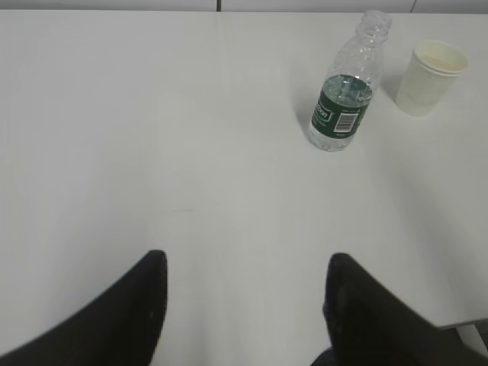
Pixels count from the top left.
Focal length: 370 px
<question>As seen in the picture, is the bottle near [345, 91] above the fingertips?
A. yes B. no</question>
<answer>A</answer>
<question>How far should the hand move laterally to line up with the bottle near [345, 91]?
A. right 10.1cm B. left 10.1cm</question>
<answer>A</answer>
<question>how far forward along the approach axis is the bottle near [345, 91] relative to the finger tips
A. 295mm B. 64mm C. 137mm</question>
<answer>A</answer>
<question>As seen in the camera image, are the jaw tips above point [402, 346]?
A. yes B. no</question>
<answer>A</answer>
